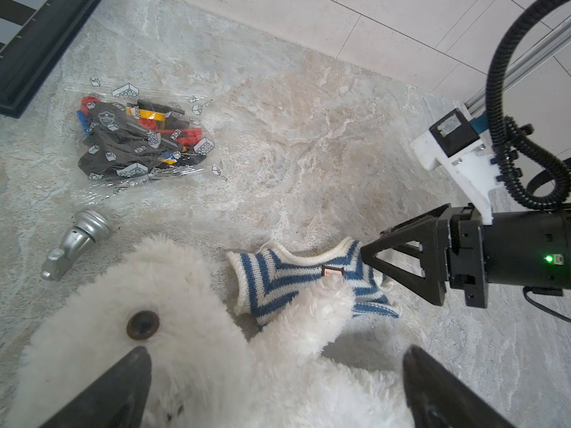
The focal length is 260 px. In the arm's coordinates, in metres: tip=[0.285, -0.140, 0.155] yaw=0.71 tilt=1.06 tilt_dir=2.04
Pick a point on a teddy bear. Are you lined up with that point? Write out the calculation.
Teddy bear: at (333, 397)
Going straight down, the gripper lands at: (201, 373)
Gap right in the image ≈ 0.073 m
Gap up in the image ≈ -0.015 m
Image right, in the arm's axes = (cos(yaw), sin(yaw)) = (cos(0.71), sin(0.71)) = (0.758, 0.652)
Image up, in the arm's axes = (-sin(yaw), cos(yaw)) = (-0.652, 0.758)
Move = gap right · image right + gap up · image up = 0.073 · (0.758, 0.652) + (-0.015) · (-0.652, 0.758) = (0.065, 0.036) m
New position = tip + move = (0.285, -0.140) + (0.065, 0.036) = (0.350, -0.104) m
Distance to move = √(0.065² + 0.036²) = 0.074 m
Lined up (within 0.02 m)? 0.074 ≥ 0.02, so no
